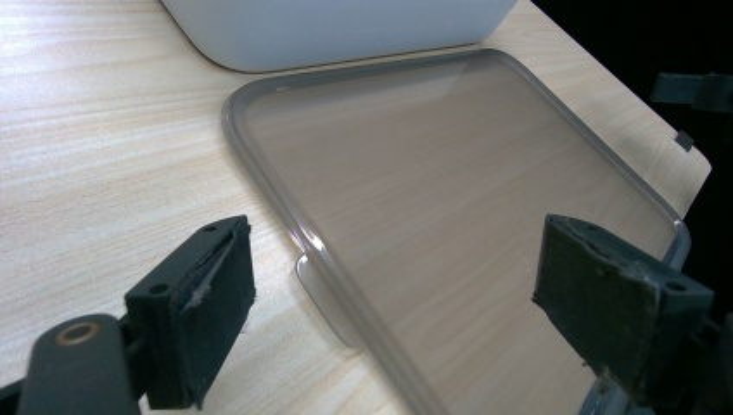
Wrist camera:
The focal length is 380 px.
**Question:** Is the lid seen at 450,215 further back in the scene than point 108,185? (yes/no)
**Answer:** yes

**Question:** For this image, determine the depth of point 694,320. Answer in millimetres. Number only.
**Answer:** 62

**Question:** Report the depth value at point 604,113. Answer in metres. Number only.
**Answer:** 0.403

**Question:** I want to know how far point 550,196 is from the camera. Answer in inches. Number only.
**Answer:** 10.5

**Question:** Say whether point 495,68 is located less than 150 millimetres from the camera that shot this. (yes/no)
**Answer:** no

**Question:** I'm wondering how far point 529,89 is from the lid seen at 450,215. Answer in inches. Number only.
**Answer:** 8.6

